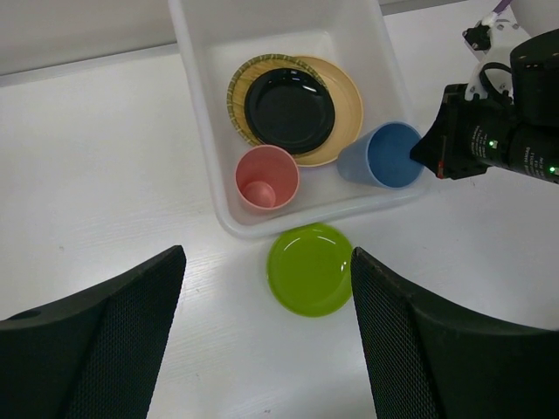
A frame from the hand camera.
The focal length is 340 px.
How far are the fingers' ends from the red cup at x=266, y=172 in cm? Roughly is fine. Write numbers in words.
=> thirty-eight centimetres
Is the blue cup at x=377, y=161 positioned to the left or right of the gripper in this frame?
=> right
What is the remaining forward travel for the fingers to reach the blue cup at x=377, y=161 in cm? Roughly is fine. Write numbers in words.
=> twenty-nine centimetres
